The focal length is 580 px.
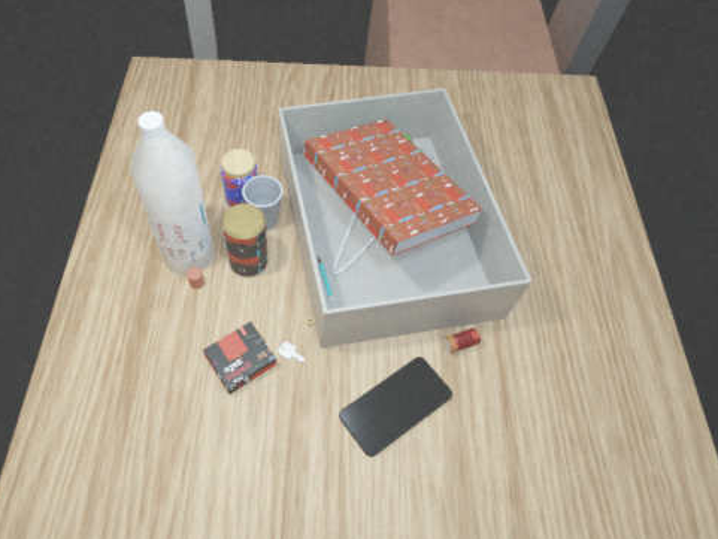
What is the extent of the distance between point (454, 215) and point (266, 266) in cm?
31.3

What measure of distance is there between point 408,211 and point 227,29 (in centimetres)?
219.9

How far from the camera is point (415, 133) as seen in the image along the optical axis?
1.117 m

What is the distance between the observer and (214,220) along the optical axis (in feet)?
3.254

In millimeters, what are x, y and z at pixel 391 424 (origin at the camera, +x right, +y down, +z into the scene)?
(45, 220, 836)

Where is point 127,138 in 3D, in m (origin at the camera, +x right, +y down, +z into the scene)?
(-0.449, -0.256, 1.069)

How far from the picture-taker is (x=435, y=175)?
0.943 m

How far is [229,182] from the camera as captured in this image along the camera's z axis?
94.1 centimetres

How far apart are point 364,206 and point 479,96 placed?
0.500 meters

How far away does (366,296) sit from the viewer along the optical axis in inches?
37.11

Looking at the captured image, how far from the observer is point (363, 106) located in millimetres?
1020

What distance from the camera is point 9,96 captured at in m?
2.325

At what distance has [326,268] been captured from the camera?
3.156ft

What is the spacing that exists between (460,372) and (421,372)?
6.1 centimetres

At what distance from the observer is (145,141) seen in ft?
2.295

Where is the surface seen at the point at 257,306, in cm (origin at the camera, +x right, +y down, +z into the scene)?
(-16.4, 5.9, 91.5)
